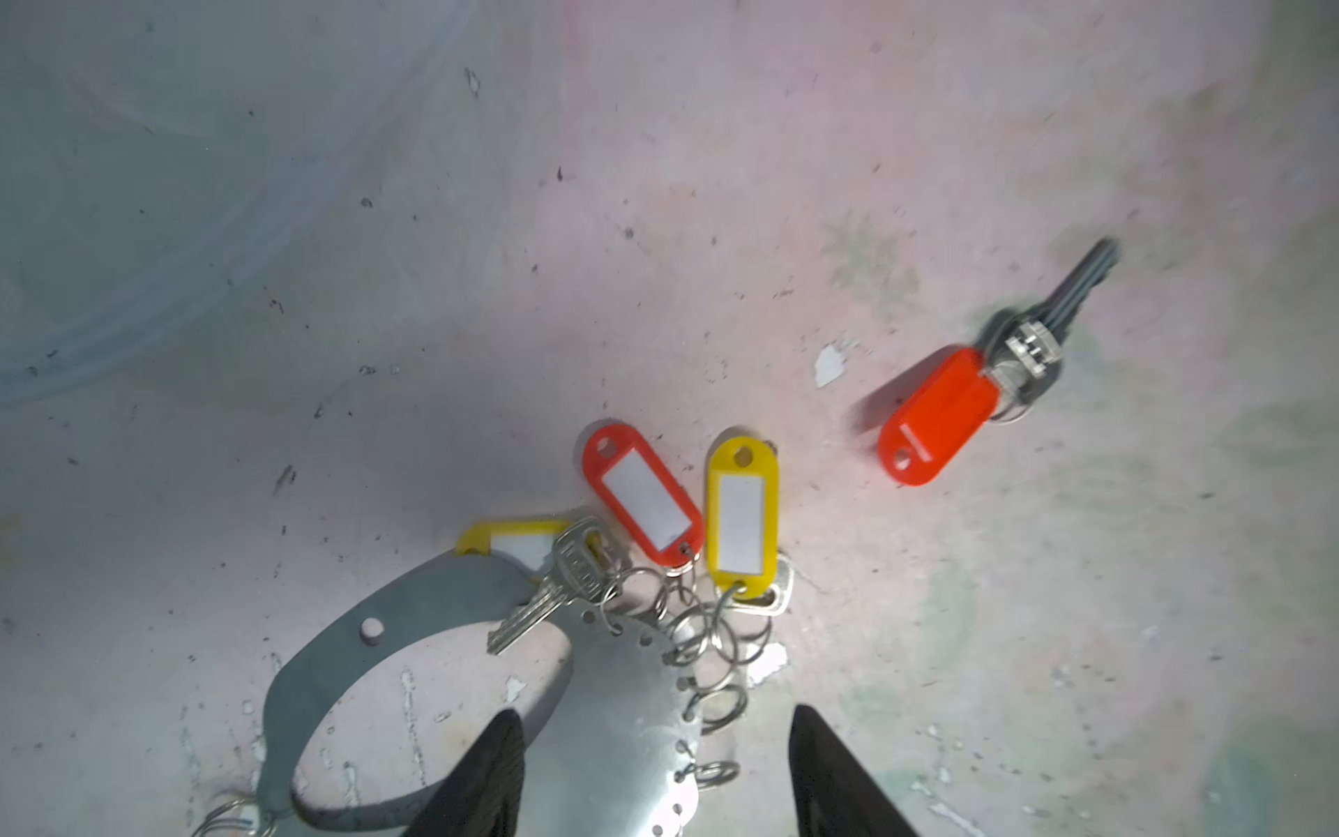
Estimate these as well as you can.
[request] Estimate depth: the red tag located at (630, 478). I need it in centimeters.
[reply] 15.3 centimeters.
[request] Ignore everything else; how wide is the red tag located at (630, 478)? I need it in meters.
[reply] 0.022 meters.
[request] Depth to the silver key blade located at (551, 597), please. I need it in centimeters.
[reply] 15.8 centimeters.
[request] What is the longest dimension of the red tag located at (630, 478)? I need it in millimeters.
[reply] 50 millimeters.
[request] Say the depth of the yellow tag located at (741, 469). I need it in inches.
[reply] 6.0 inches.
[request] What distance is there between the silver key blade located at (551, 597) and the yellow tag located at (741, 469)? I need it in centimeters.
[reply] 7.4 centimeters.
